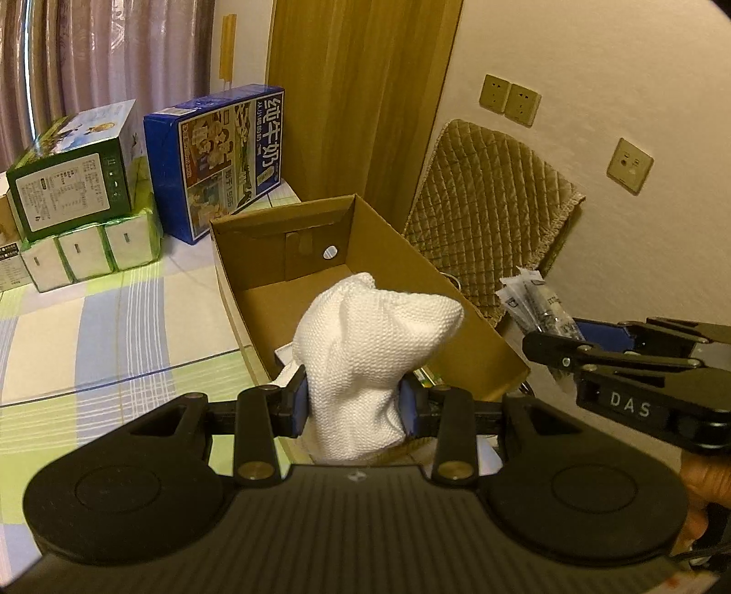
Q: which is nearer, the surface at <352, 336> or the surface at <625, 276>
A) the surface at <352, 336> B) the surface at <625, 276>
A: A)
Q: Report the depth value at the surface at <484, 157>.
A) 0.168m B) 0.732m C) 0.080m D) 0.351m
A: B)
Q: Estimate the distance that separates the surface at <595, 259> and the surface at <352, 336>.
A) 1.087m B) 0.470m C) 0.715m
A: C)
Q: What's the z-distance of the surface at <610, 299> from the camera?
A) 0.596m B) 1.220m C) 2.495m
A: A)
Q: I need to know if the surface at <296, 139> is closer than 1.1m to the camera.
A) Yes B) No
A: A)
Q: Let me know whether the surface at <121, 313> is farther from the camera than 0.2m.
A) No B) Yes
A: B)
